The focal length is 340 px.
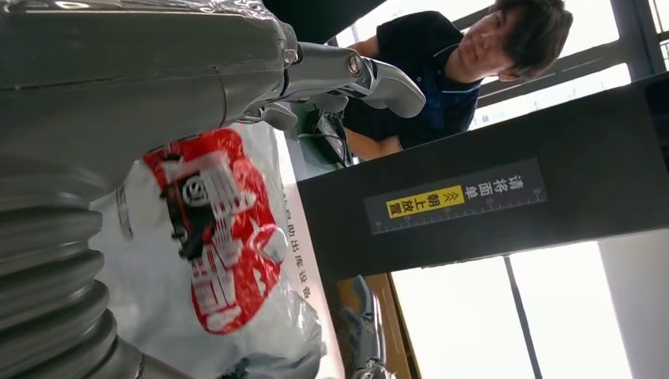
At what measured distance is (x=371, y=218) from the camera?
1.542 feet

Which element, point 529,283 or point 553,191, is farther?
point 529,283

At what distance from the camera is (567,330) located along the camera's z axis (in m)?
2.915

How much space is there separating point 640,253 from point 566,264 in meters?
0.505

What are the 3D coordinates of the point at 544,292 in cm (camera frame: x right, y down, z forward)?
(185.4, 88.6, 299.1)

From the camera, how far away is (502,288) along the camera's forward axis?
3203 millimetres

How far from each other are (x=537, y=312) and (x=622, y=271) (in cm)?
73.7

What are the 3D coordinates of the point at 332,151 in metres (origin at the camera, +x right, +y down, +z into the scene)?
(-0.007, -0.086, 0.722)

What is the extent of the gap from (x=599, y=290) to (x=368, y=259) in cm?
325.9

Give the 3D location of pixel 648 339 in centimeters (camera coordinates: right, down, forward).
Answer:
(243.3, 114.4, 262.1)

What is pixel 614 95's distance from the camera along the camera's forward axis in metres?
0.358

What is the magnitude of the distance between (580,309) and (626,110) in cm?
327.2

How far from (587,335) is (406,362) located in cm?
323.3

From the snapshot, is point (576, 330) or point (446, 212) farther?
point (576, 330)

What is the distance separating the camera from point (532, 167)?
15.43 inches

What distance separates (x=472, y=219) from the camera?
420 mm

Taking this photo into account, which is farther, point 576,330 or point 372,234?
point 576,330

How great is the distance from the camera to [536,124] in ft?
1.272

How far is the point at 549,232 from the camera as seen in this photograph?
389 mm

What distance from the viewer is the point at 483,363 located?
329.7 centimetres

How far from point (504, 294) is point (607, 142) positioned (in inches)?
129.26
